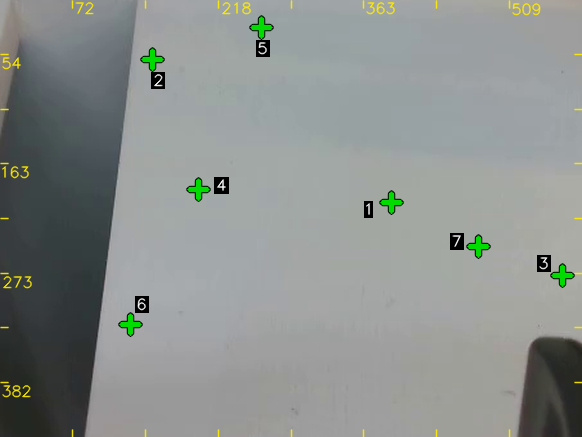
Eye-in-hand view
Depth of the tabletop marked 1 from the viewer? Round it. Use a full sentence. The range from the camera to the tabletop marked 1 is 0.36 metres.
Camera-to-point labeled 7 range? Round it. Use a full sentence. The distance from the camera to the point labeled 7 is 0.34 metres.
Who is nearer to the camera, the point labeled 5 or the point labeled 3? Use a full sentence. In the depth comparison of the point labeled 5 and the point labeled 3, the closer one is the point labeled 3.
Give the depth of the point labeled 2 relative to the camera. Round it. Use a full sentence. The point labeled 2 has a depth from the camera of 0.46 metres.
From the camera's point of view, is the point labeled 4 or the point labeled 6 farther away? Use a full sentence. Comparing how far the point labeled 6 and the point labeled 4 are from the camera, the farther is the point labeled 4.
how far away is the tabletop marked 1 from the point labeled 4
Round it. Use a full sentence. A string stretched from the point labeled 4 to the tabletop marked 1 would measure 0.09 metres.
